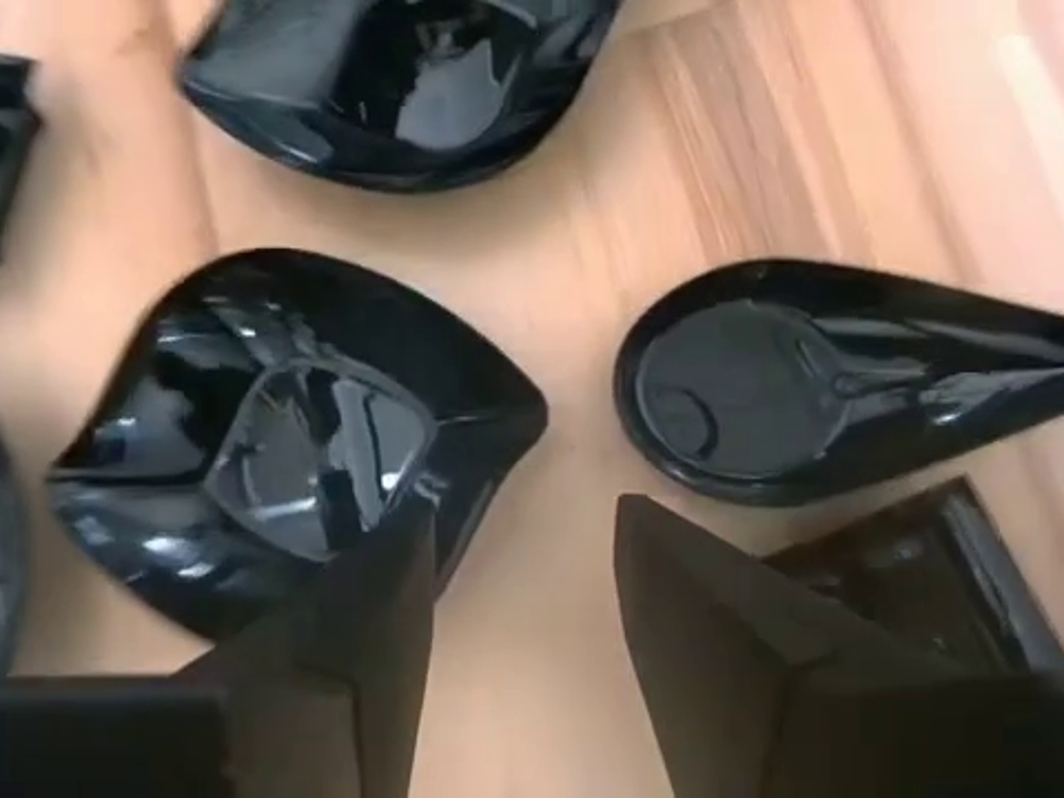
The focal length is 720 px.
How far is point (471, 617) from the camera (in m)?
0.164
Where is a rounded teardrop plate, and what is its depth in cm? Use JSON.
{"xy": [756, 395], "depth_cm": 14.0}
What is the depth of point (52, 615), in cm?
18.3
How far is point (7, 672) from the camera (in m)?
0.175
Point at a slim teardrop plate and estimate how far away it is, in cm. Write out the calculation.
Pixel: (823, 400)
Edges: (895, 275), (895, 475)
Span in the image = 475 − 275 = 200 px
Physical span ≈ 3.8 cm
Distance = focal length × physical span ÷ span in the image = 720 × 3.8 ÷ 200 = 13.7 cm
